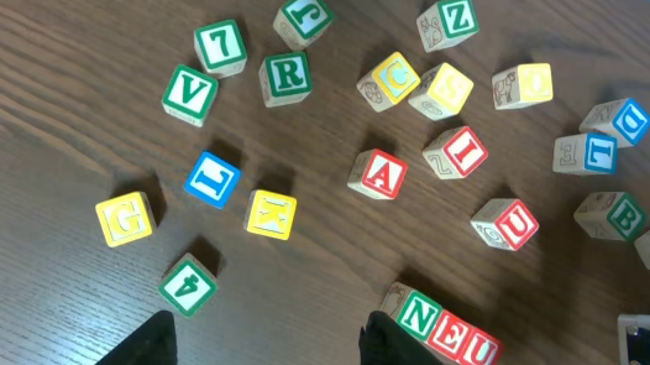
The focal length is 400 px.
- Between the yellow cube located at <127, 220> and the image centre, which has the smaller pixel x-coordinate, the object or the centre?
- The object.
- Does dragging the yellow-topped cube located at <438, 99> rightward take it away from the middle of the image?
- Yes.
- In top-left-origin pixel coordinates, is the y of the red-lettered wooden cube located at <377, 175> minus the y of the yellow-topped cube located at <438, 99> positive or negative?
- Positive.
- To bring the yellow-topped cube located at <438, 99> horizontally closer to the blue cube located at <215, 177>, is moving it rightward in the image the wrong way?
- Yes.
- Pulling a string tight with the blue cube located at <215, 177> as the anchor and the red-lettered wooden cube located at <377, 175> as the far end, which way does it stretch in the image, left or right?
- Right.
